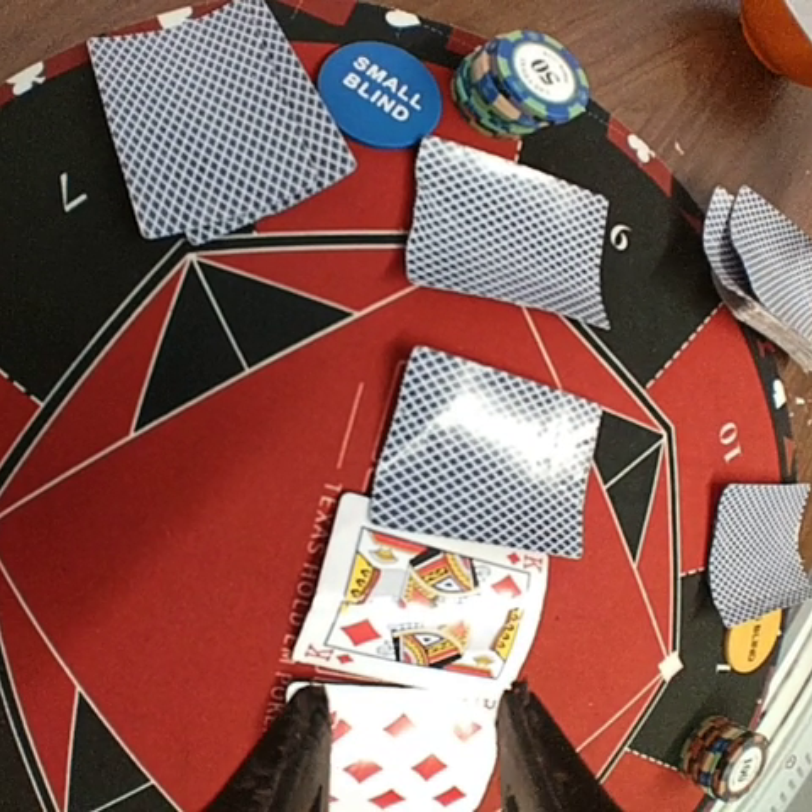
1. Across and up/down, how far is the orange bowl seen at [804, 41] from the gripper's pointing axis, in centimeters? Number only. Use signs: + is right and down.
23.5, -19.8
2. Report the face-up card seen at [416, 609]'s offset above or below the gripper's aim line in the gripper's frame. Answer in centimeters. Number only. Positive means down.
4.6
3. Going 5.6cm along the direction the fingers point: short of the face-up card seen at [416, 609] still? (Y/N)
Y
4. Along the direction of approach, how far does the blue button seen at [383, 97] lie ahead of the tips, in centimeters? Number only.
15.7
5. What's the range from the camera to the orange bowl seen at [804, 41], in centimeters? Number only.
23.4
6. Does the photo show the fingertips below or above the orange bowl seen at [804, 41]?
below
